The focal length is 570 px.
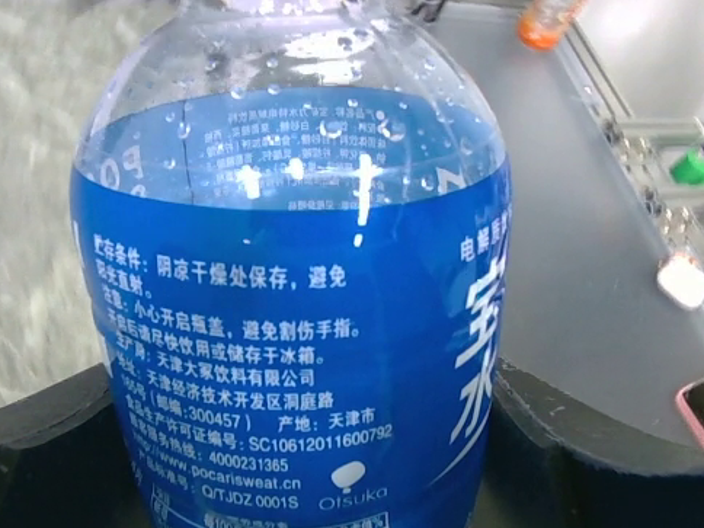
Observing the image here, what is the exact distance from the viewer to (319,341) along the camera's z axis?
0.060m

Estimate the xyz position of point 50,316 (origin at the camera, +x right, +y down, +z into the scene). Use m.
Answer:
(-0.248, 0.043, 0.462)

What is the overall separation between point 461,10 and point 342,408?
2.927 ft

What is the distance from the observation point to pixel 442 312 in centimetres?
6.5

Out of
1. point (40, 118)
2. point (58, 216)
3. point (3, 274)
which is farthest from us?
point (40, 118)

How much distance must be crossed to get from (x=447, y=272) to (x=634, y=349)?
63.0 cm

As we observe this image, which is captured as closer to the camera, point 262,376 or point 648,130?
point 262,376

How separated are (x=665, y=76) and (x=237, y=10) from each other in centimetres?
129.7

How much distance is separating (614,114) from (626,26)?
336mm

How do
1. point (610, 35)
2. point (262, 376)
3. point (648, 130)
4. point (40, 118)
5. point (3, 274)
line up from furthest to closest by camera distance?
1. point (610, 35)
2. point (648, 130)
3. point (40, 118)
4. point (3, 274)
5. point (262, 376)

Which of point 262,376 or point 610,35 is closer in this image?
point 262,376

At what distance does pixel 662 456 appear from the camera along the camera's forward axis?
34 mm

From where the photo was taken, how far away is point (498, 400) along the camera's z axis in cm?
9.4

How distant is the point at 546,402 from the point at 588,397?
1.737 ft

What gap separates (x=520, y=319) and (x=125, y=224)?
22.40 inches

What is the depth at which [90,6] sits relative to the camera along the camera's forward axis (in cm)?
65.1

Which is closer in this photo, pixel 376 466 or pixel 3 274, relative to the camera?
pixel 376 466

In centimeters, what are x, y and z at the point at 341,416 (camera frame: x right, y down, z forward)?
(-0.1, 1.7, 6.5)

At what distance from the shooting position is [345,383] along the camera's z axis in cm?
6.3

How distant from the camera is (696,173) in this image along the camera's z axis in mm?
780

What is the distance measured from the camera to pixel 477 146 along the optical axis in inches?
2.72

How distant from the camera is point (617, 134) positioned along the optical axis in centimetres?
78.5

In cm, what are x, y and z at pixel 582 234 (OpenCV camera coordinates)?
(27.5, -3.5, 68.0)
